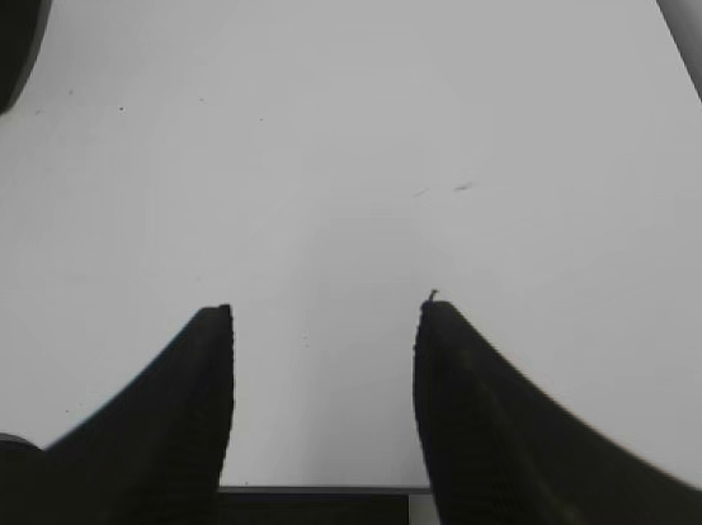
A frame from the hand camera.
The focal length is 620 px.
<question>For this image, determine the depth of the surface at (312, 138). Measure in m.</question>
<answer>0.399 meters</answer>
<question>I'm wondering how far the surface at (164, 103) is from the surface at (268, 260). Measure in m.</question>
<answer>0.146 meters</answer>
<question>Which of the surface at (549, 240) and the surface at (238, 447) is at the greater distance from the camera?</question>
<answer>the surface at (549, 240)</answer>
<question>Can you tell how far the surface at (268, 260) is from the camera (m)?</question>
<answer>0.353 meters</answer>
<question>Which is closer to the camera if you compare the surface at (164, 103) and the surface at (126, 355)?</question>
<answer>the surface at (126, 355)</answer>
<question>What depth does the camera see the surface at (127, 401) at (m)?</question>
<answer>0.084 meters</answer>
